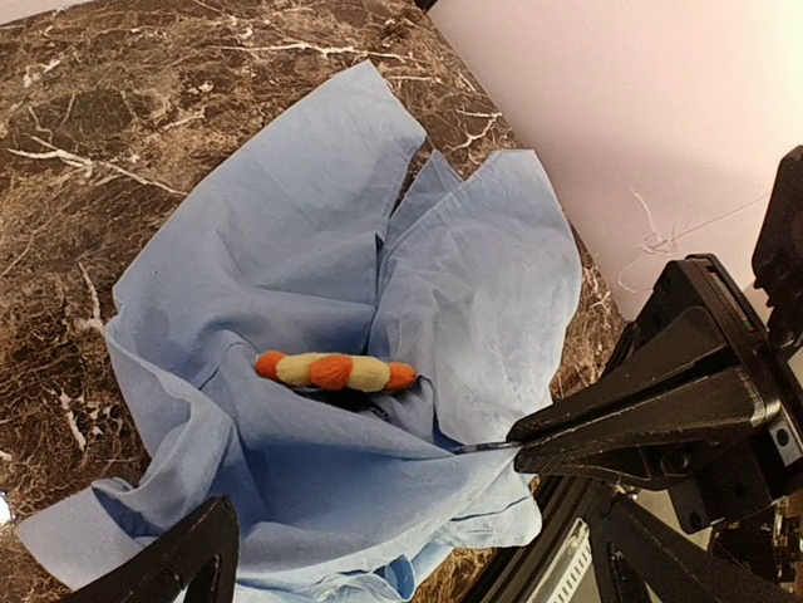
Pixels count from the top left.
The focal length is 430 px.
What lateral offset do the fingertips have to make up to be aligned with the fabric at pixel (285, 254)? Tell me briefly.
Maybe 92 mm to the left.
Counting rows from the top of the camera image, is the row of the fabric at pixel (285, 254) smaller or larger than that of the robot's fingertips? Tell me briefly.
The row number is smaller for the fabric at pixel (285, 254).
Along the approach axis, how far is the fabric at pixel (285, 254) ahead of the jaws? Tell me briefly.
Approximately 260 mm.
